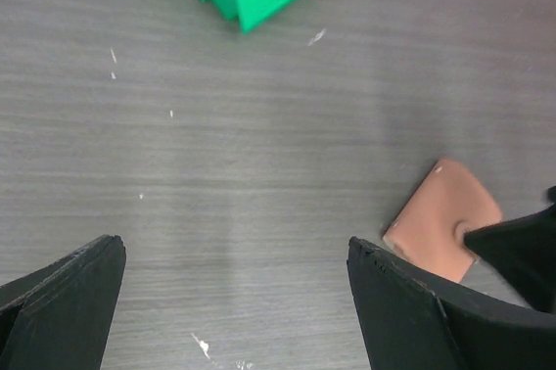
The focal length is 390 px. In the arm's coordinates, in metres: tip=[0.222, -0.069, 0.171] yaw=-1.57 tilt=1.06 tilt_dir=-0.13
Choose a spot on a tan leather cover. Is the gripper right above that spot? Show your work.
Tan leather cover: at (450, 205)
Spot straight below the gripper: (192, 252)
Gap right in the image ≈ 0.230 m
Gap up in the image ≈ 0.042 m
Image right, in the arm's axes = (cos(yaw), sin(yaw)) = (cos(-1.57), sin(-1.57)) = (0.001, -1.000)
Image up, in the arm's axes = (-sin(yaw), cos(yaw)) = (1.000, 0.001)
Move = gap right × image right + gap up × image up = 0.230 × (0.001, -1.000) + 0.042 × (1.000, 0.001) = (0.042, -0.230) m
New position = tip + move = (0.222, -0.069) + (0.042, -0.230) = (0.264, -0.299) m
Distance to move = √(0.042² + (-0.230)²) = 0.234 m
Lined up (within 0.02 m)? 0.234 ≥ 0.02, so no
